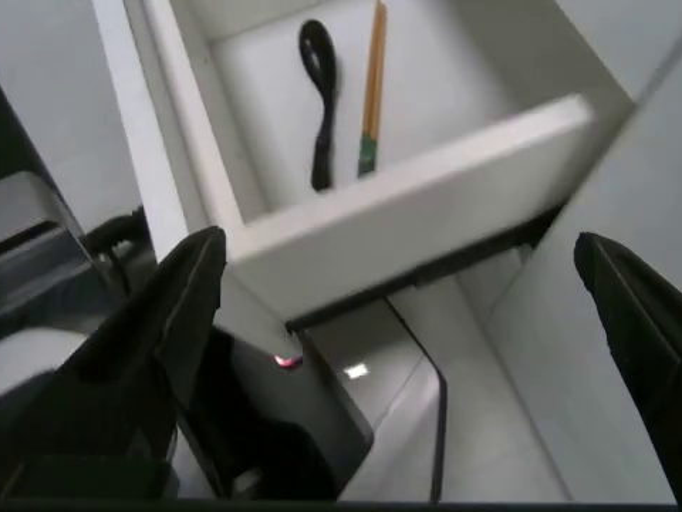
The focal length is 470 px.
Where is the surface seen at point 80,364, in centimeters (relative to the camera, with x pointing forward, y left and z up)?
(8.0, 4.3, -1.8)

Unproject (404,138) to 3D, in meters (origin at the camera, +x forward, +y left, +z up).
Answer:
(0.445, -0.061, 0.113)

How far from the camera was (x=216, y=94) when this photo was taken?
39.4 cm

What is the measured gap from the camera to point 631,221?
244 mm

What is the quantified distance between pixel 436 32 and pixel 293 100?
170mm

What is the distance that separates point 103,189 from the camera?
2.881ft

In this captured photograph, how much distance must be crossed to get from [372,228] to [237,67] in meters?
0.29

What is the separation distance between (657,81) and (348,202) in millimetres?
158

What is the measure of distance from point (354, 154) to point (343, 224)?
7.61 inches

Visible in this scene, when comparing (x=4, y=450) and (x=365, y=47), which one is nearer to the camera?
(x=4, y=450)

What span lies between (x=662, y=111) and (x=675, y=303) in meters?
0.14

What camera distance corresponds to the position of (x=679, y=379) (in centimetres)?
8.1

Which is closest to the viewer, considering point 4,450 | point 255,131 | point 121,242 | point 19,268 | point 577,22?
point 4,450

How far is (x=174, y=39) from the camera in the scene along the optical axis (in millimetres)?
322

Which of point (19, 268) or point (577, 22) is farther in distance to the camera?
point (19, 268)

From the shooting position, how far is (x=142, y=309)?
9.2 centimetres

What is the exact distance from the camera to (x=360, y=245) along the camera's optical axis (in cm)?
30.6

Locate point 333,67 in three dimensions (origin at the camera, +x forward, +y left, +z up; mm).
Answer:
(459, 8, 186)

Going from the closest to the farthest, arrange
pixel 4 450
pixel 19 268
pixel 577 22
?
pixel 4 450
pixel 577 22
pixel 19 268

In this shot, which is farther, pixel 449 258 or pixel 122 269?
pixel 122 269

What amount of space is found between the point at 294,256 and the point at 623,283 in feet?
0.68

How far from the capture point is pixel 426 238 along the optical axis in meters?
0.34

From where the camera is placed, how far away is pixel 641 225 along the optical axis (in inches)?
9.27
